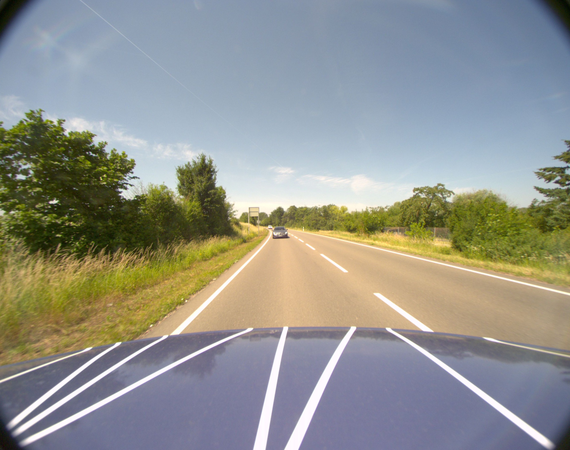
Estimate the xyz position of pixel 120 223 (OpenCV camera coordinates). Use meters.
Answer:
(-6.39, -0.15, 7.72)

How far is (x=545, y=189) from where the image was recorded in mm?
26718

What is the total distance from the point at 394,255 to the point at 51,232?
12.3 meters

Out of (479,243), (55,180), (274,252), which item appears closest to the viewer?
(55,180)

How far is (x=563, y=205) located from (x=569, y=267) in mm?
40861

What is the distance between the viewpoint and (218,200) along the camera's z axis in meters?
21.0

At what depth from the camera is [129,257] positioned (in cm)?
708

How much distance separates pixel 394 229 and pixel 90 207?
124ft

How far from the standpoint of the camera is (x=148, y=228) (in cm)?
1009

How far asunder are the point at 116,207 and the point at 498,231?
1598 cm

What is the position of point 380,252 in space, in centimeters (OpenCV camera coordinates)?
(507, 136, 1074)

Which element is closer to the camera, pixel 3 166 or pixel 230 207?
pixel 3 166

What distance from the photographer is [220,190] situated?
2219 centimetres

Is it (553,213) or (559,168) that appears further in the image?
(553,213)

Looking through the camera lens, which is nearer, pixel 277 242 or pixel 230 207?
pixel 277 242

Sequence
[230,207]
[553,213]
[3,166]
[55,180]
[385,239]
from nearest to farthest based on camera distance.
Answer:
[3,166]
[55,180]
[385,239]
[230,207]
[553,213]

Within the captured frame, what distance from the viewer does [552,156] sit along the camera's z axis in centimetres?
2655

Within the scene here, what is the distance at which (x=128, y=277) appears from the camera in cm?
592

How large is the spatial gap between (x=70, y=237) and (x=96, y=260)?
103cm

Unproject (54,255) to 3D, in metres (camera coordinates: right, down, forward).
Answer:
(-6.33, 0.76, 5.47)

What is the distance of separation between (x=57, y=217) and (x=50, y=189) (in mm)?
789

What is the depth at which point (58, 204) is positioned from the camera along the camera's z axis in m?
6.92

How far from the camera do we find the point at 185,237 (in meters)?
13.8
